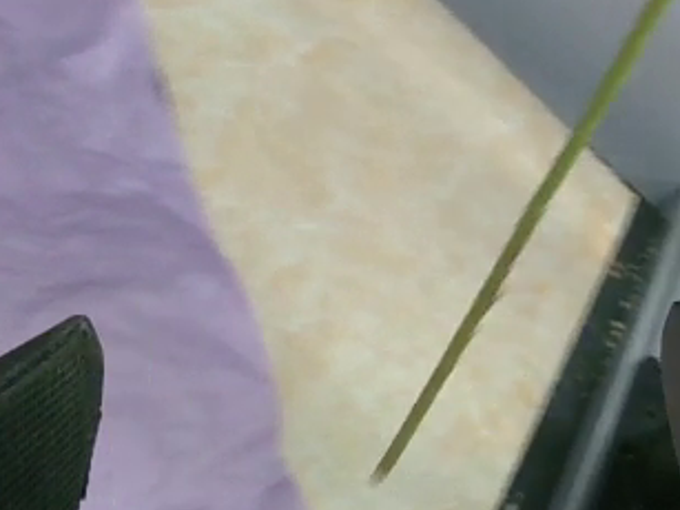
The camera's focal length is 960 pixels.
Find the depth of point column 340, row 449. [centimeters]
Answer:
Around 50.3 cm
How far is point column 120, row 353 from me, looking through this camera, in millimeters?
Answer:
Around 445 mm
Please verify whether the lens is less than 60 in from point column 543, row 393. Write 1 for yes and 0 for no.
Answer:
1
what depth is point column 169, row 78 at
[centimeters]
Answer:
Around 55.7 cm
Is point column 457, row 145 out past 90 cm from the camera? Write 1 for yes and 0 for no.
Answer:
0
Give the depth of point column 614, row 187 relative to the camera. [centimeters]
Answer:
Around 75.2 cm
